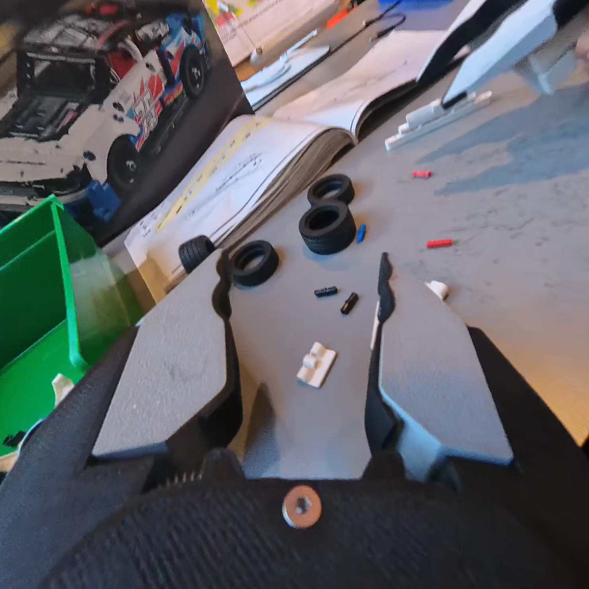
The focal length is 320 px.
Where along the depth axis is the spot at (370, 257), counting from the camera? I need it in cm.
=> ~23.5 cm.
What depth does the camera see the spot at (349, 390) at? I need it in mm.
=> ~181 mm.
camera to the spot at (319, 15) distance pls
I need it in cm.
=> ~53.0 cm.
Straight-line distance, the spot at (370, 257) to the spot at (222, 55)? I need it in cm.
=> ~38.0 cm.
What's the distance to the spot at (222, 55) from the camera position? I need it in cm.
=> ~42.3 cm.
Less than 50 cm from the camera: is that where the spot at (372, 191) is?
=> Yes.
